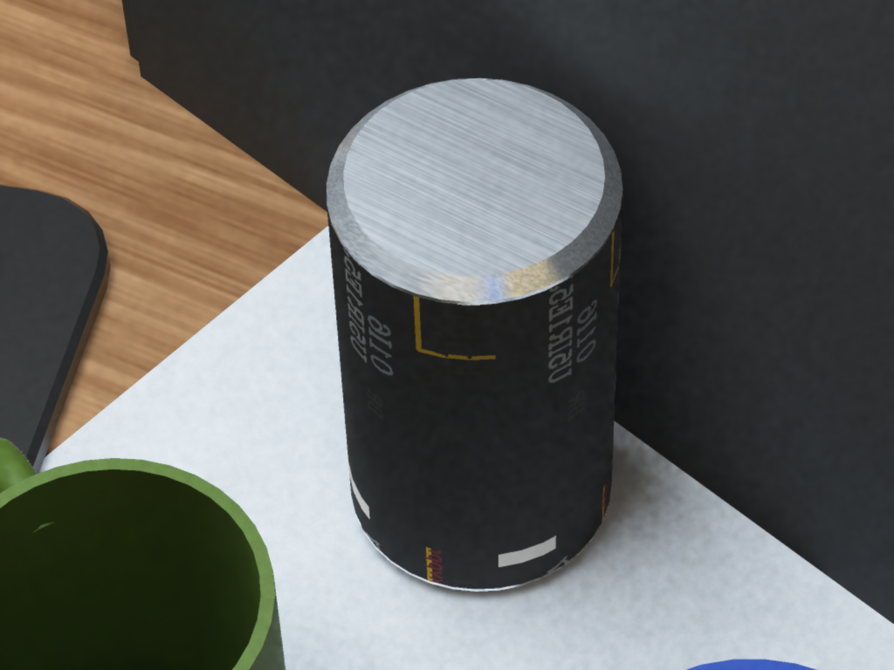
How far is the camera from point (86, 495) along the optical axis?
0.632m

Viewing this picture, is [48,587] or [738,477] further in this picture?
[738,477]

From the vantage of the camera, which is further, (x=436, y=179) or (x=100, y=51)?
(x=100, y=51)

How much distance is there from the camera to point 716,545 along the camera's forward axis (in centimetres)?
72.4

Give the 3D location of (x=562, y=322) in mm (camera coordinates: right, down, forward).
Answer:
(26, -3, 638)

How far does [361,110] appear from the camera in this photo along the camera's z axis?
29.37 inches

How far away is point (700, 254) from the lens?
67.0 centimetres

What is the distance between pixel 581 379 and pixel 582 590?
0.252ft

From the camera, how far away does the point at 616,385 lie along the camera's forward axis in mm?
737

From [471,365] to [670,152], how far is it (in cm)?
6.7

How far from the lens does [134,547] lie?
64.9 centimetres

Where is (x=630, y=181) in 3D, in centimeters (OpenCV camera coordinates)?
(4.3, -3.6, 67.3)

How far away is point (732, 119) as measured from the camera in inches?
24.71

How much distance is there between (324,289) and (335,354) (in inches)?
0.89

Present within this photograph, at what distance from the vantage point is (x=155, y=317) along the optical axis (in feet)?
2.541

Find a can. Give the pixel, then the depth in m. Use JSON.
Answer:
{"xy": [477, 328], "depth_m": 0.630}

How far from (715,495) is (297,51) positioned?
6.21 inches

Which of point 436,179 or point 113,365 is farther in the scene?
point 113,365
